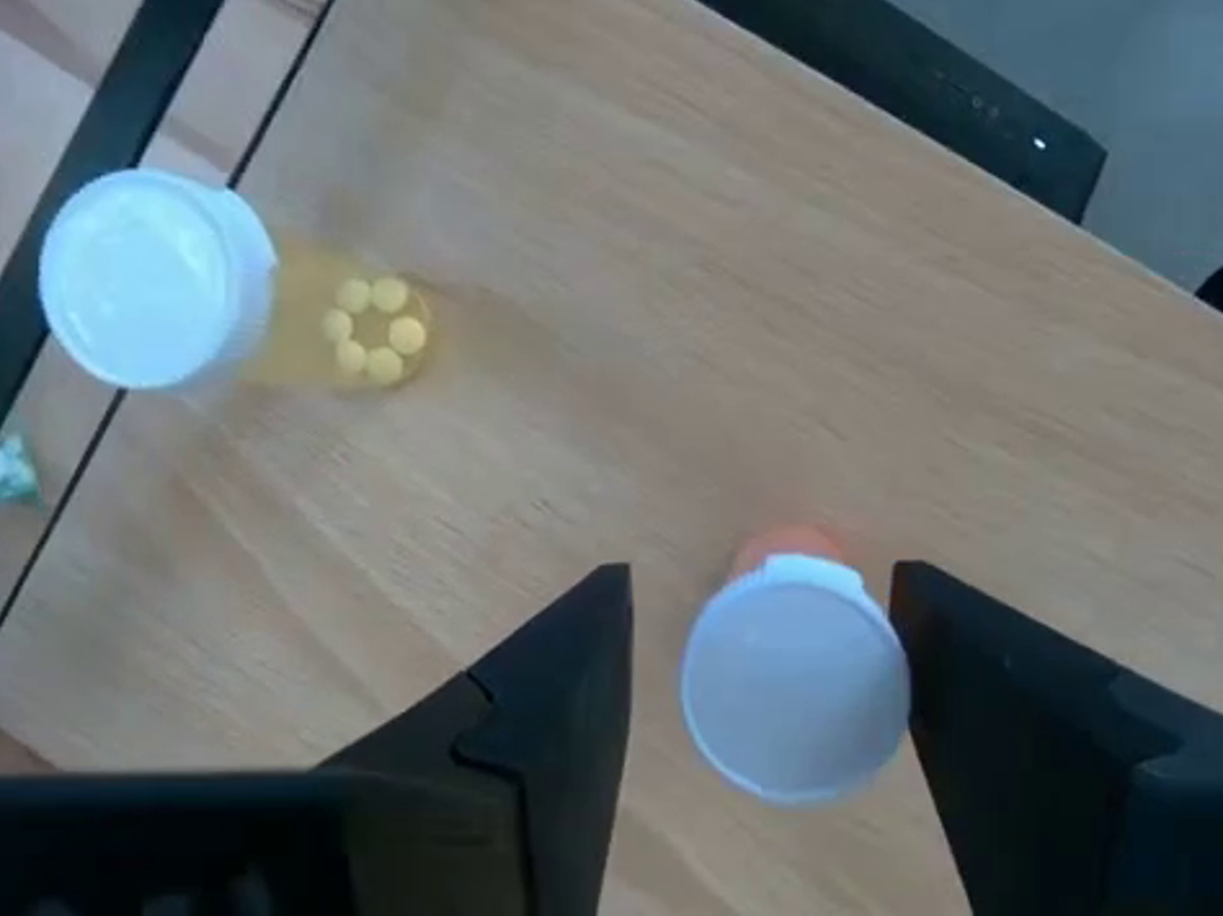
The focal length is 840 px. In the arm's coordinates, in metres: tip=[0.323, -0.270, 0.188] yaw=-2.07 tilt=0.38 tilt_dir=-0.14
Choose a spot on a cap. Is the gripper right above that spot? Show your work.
Cap: pixel (795, 661)
Where the gripper would land: (777, 594)
Offset right in the picture ~ 0.002 m
Offset up in the picture ~ -0.004 m
Picture right, in the arm's axes = (cos(yaw), sin(yaw)) = (cos(-2.07), sin(-2.07)) = (-0.479, -0.878)
Picture up, in the arm's axes = (-sin(yaw), cos(yaw)) = (0.878, -0.479)
Move = offset right * picture right + offset up * picture up = 0.002 * (-0.479, -0.878) + (-0.004) * (0.878, -0.479) = (-0.004, 0.000) m
Goal = tip + move = (0.323, -0.270) + (-0.004, 0.000) = (0.319, -0.270) m
Length of the move = sqrt((-0.004)**2 + 0.000**2) = 0.004 m
Lined up (within 0.02 m)? 0.004 < 0.02, so yes
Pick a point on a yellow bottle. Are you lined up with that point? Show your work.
Yellow bottle: pixel (194, 295)
Where the gripper would land: (777, 594)
Offset right in the picture ~ -0.068 m
Offset up in the picture ~ 0.037 m
Picture right, in the arm's axes = (cos(yaw), sin(yaw)) = (cos(-2.07), sin(-2.07)) = (-0.479, -0.878)
Picture up, in the arm's axes = (-sin(yaw), cos(yaw)) = (0.878, -0.479)
Move = offset right * picture right + offset up * picture up = -0.068 * (-0.479, -0.878) + 0.037 * (0.878, -0.479) = (0.065, 0.042) m
Goal = tip + move = (0.323, -0.270) + (0.065, 0.042) = (0.388, -0.228) m
Length of the move = sqrt(0.065**2 + 0.042**2) = 0.077 m
Lined up (within 0.02 m)? 0.077 >= 0.02, so no
